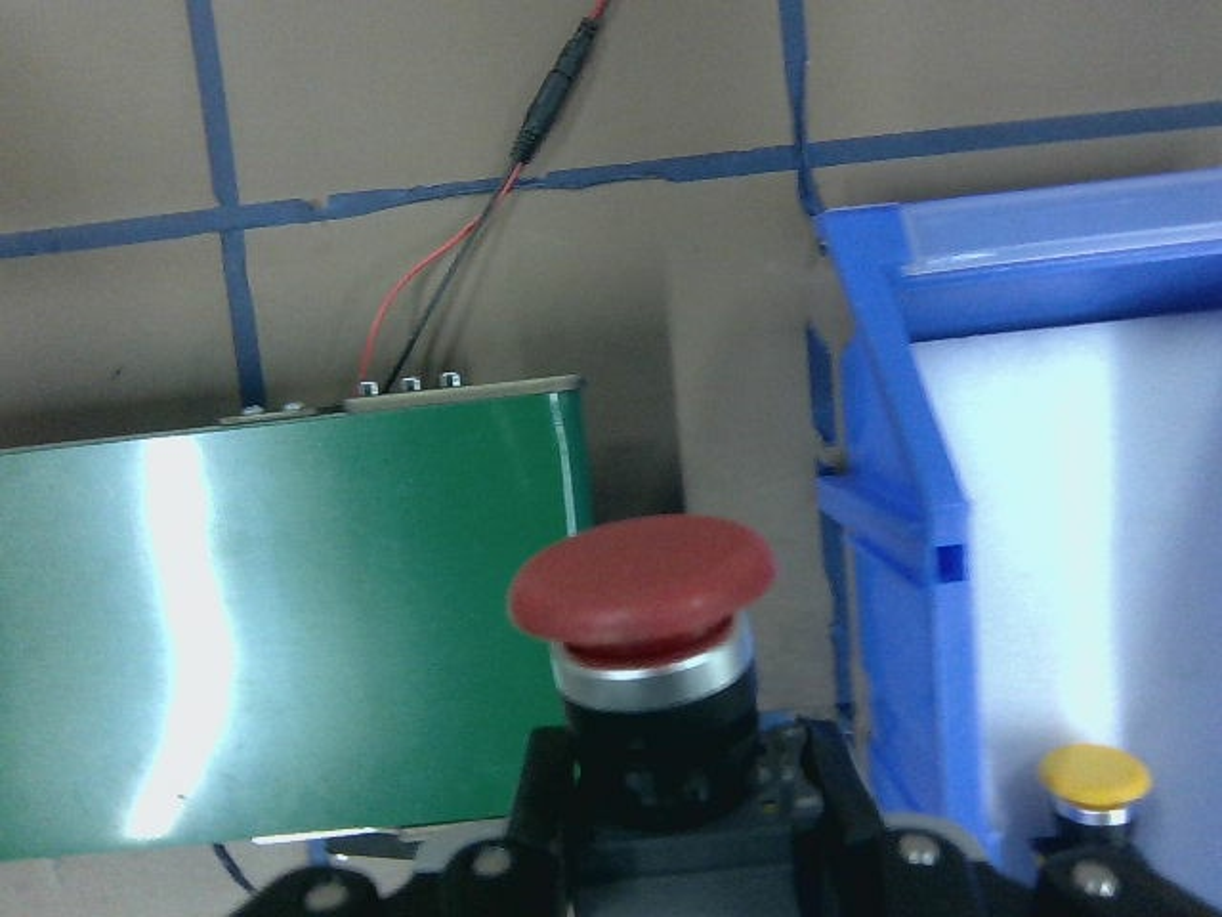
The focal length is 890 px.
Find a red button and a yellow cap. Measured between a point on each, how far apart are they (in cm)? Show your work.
Red button: pixel (646, 591), depth ~ 12.9 cm
Yellow cap: pixel (1096, 778), depth ~ 34.2 cm
Difference in the image plane ~ 21.0 cm
Depth difference = 34.2 - 12.9 = 21.3 cm
Straight-line distance = sqrt(difference in the image plane**2 + depth difference**2) = sqrt(21.0**2 + 21.3**2) = 29.9 cm
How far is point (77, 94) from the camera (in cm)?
36.1
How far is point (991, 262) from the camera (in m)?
0.306
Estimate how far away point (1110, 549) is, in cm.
35.1
